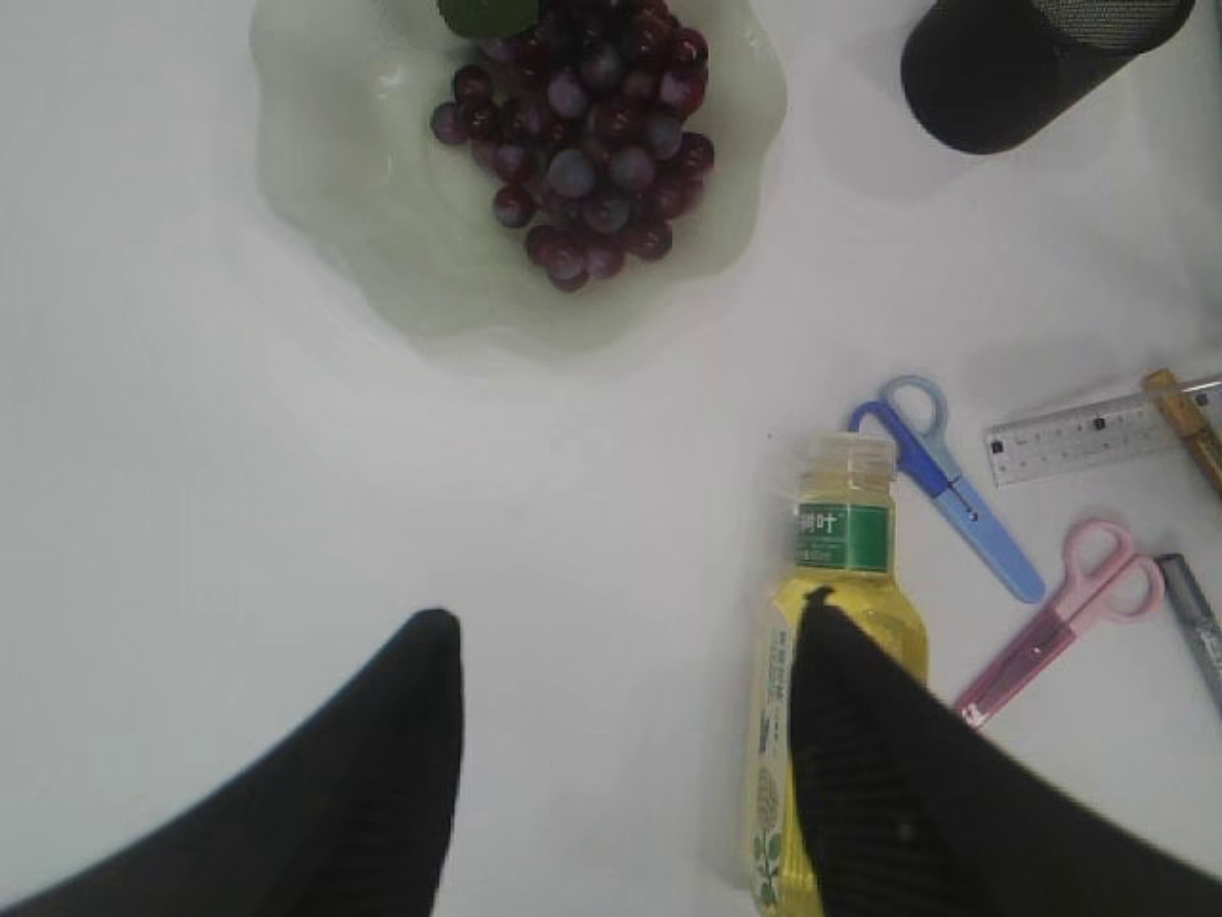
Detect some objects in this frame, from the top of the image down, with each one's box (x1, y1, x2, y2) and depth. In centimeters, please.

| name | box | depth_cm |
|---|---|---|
| black mesh pen holder | [901, 0, 1193, 153] | 41.9 |
| purple grape bunch | [430, 0, 714, 292] | 39.0 |
| white bowl | [252, 0, 787, 344] | 41.3 |
| brown pen | [1142, 369, 1222, 497] | 45.7 |
| blue scissors | [848, 374, 1044, 604] | 44.5 |
| clear ruler | [985, 376, 1222, 487] | 46.2 |
| yellow bottle | [747, 434, 928, 917] | 39.6 |
| pink scissors | [955, 520, 1165, 728] | 44.8 |
| gray pen | [1157, 554, 1222, 713] | 44.6 |

